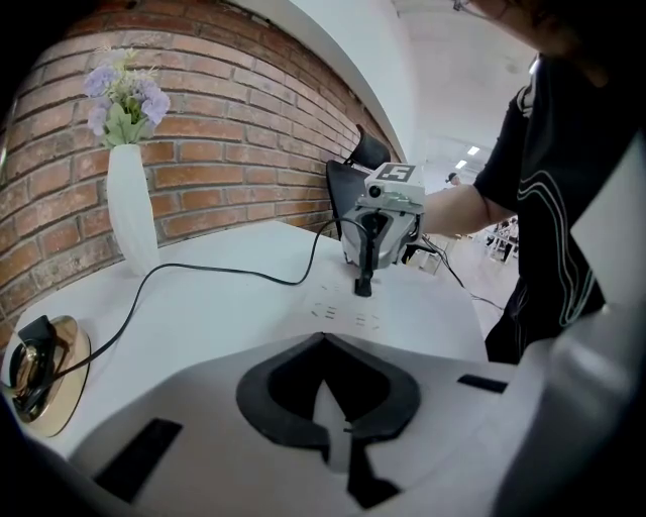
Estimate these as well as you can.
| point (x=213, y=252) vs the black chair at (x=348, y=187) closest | Point (x=213, y=252) |
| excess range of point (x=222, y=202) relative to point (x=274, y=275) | 130 mm |
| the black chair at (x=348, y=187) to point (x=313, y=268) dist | 549 mm |
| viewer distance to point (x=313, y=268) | 263 mm |
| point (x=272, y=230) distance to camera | 423 mm |
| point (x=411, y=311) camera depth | 181 mm |
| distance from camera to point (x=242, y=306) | 164 mm |
